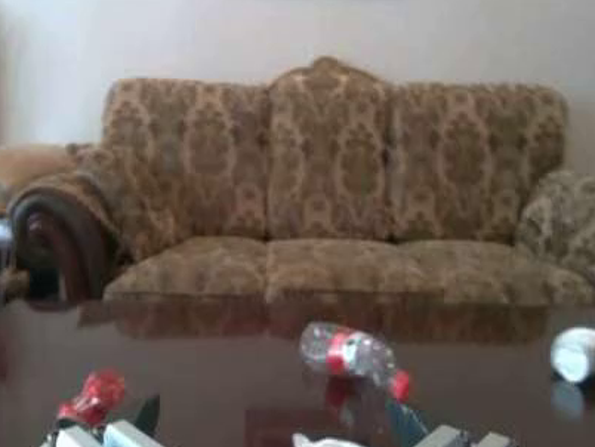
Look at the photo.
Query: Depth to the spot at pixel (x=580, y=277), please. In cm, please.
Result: 172.2 cm
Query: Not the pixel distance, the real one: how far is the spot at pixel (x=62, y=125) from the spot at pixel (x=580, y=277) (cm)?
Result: 232.8 cm
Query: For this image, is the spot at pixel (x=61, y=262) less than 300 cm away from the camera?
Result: yes
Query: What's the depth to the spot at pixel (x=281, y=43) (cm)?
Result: 242.9 cm
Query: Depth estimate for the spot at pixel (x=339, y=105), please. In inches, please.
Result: 86.3 in
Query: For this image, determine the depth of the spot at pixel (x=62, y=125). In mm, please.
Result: 2390 mm
